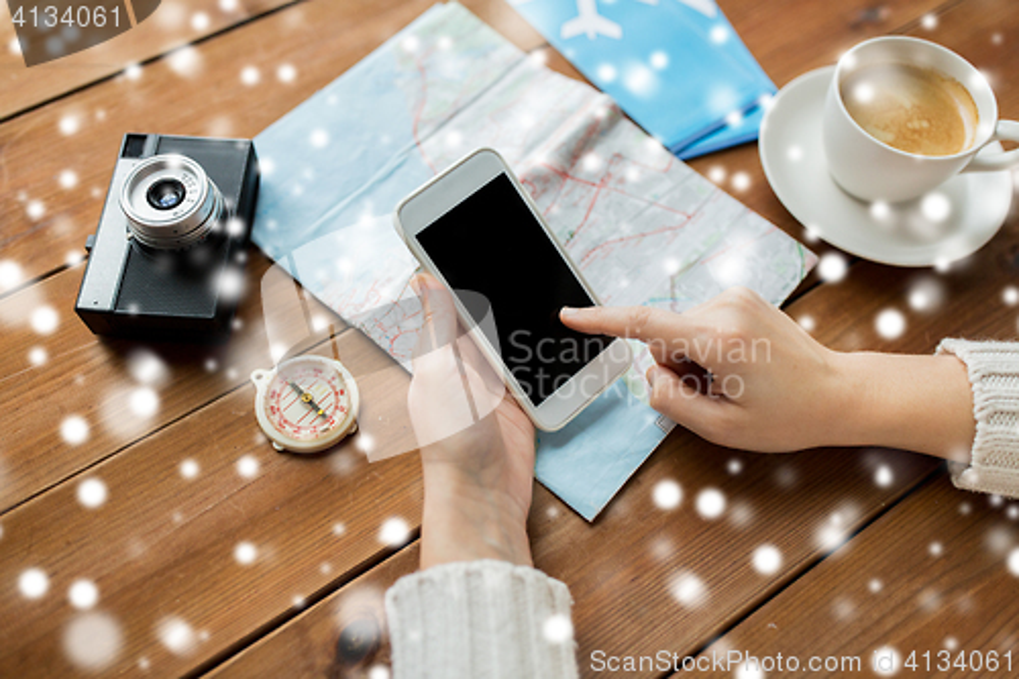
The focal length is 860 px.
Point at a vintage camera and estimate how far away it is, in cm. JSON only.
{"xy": [172, 239], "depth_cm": 43.1}
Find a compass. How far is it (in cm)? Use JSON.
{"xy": [306, 404], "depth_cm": 45.0}
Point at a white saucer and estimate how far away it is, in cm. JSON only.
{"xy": [861, 219], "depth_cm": 48.9}
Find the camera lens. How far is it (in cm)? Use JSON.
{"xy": [170, 202], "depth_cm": 43.4}
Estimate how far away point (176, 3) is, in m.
0.540
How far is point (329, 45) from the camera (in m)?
0.539
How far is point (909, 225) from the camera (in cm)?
48.7
